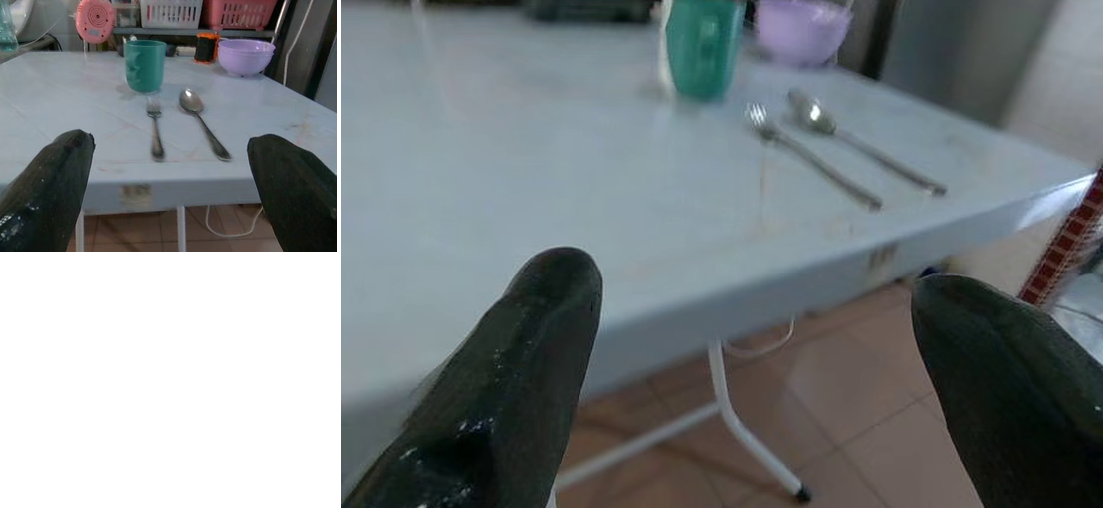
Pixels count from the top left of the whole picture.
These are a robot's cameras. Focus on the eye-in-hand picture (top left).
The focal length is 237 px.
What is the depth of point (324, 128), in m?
0.35
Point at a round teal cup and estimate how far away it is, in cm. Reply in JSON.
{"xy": [144, 64], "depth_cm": 41.0}
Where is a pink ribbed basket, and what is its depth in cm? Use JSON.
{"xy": [239, 10], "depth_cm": 80.7}
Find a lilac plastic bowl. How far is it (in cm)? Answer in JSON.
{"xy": [245, 56], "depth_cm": 55.1}
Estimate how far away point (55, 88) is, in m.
0.47
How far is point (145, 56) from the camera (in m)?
0.40
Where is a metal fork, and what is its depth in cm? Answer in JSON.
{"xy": [156, 133], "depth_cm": 31.8}
